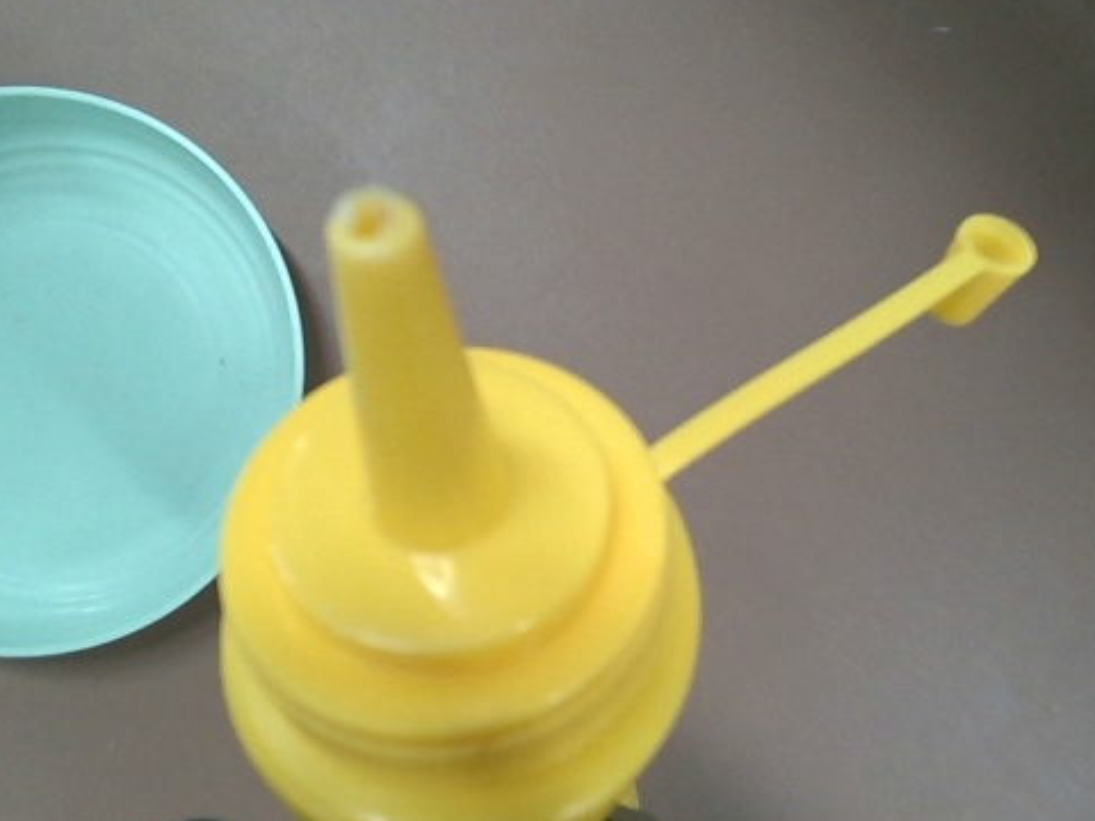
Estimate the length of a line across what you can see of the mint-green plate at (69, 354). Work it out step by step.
Physical span ≈ 19.6 cm
Opposite edges: (68, 92), (68, 651)
Span in pixels = 651 − 92 = 559 px
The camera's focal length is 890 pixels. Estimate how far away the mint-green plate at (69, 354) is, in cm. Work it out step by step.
Depth = focal length × physical span ÷ span in pixels = 890 × 19.6 ÷ 559 = 31.2 cm
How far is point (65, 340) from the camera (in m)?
0.328
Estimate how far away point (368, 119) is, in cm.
33.6
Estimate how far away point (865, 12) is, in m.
0.340
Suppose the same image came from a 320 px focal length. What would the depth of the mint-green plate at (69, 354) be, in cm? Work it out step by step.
Depth = focal length × physical span ÷ span in pixels = 320 × 19.6 ÷ 559 = 11.2 cm
